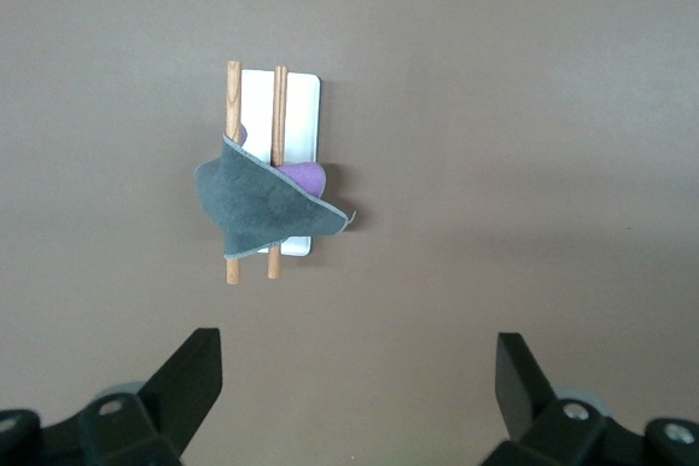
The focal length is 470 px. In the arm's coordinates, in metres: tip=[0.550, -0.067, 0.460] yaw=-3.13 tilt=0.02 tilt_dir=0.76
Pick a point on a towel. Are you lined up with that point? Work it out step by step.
Towel: at (260, 205)
Where the gripper would land: (389, 191)
Error right in the image ≈ -0.135 m
Error up in the image ≈ 0.003 m
Image right, in the arm's axes = (cos(yaw), sin(yaw)) = (cos(-3.13), sin(-3.13)) = (-1.000, -0.012)
Image up, in the arm's axes = (-sin(yaw), cos(yaw)) = (0.012, -1.000)
Move = error right × image right + error up × image up = -0.135 × (-1.000, -0.012) + 0.003 × (0.012, -1.000) = (0.135, -0.001) m
New position = tip + move = (0.550, -0.067) + (0.135, -0.001) = (0.685, -0.068) m
Distance to move = √(0.135² + (-0.001)²) = 0.135 m
Lined up (within 0.02 m)? 0.135 ≥ 0.02, so no
